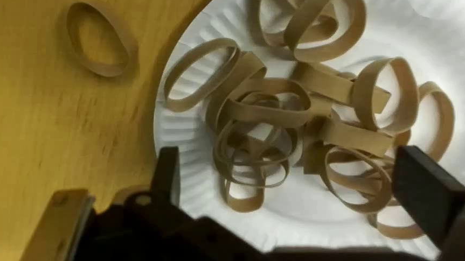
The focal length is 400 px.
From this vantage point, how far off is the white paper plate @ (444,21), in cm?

About 21.6 cm

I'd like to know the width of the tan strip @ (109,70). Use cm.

About 4.8 cm

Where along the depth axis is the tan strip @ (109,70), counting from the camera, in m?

About 0.253 m

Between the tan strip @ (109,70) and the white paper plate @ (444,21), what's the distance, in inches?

About 7.8 in

